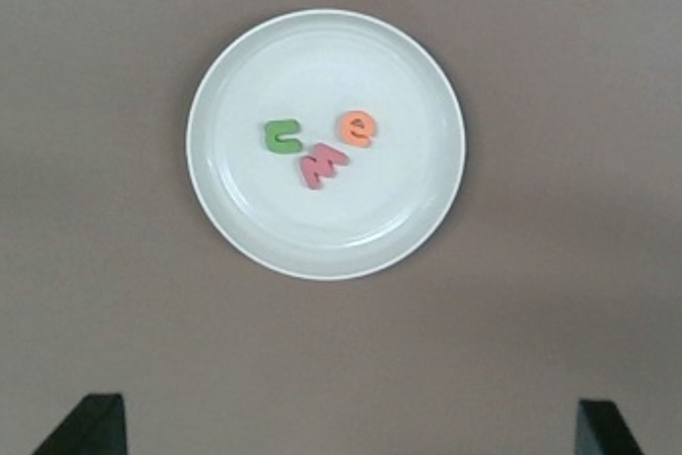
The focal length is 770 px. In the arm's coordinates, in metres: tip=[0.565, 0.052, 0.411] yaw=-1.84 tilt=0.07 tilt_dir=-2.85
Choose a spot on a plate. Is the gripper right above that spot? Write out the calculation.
Plate: at (313, 214)
Going straight down, the gripper lands at: (368, 124)
Gap right in the picture: about -0.043 m
Gap up in the picture: about -0.069 m
Picture right, in the arm's axes = (cos(yaw), sin(yaw)) = (cos(-1.84), sin(-1.84)) = (-0.266, -0.964)
Picture up, in the arm's axes = (-sin(yaw), cos(yaw)) = (0.964, -0.266)
Move = gap right * picture right + gap up * picture up = -0.043 * (-0.266, -0.964) + (-0.069) * (0.964, -0.266) = (-0.055, 0.060) m
New position = tip + move = (0.565, 0.052) + (-0.055, 0.060) = (0.510, 0.112) m
Distance to move = sqrt((-0.055)^2 + 0.060^2) = 0.081 m
Lined up (within 0.02 m)? 0.081 >= 0.02, so no
